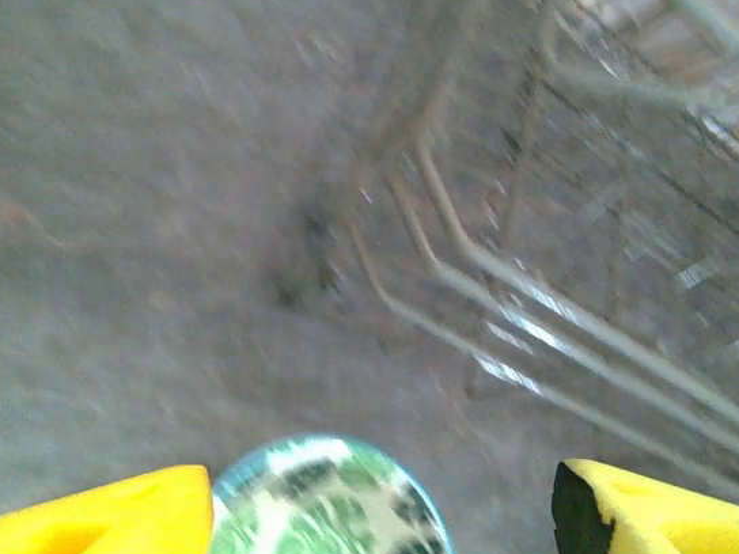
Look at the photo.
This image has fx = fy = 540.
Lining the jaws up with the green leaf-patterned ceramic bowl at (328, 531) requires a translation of 2.5 cm left and 14.2 cm down.
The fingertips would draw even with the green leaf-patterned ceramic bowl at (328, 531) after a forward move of 11.0 cm.
